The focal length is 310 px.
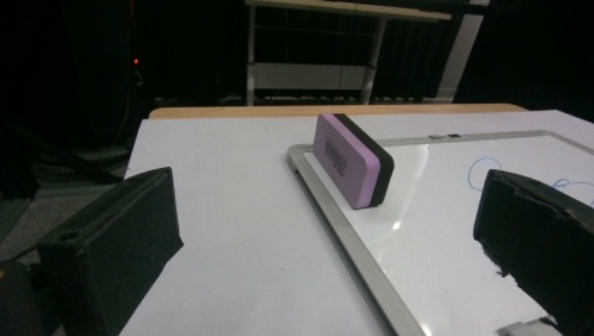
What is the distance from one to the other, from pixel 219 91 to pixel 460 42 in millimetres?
1983

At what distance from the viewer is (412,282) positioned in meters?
0.211

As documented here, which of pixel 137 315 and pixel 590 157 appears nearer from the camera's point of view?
pixel 137 315

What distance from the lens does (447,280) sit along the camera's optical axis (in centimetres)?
21.5

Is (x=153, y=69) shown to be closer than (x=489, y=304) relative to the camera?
No

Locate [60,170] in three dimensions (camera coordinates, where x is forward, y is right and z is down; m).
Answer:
(1.263, -0.990, 0.007)

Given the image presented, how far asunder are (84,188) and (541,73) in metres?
1.762

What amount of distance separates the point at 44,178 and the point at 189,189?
4.413 ft

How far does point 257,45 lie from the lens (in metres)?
1.754

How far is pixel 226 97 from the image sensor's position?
6.496 ft

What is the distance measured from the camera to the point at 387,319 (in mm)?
185

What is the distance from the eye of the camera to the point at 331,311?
0.196m

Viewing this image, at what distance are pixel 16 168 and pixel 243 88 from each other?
47.63 inches

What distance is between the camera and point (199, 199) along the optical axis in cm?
27.8

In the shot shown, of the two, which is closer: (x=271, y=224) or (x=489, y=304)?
(x=489, y=304)

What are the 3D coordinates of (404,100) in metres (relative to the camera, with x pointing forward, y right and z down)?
(2.585, 0.911, -0.582)

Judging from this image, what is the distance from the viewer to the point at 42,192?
1193mm

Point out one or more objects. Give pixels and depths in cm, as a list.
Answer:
- eraser (352, 161): 26.6 cm
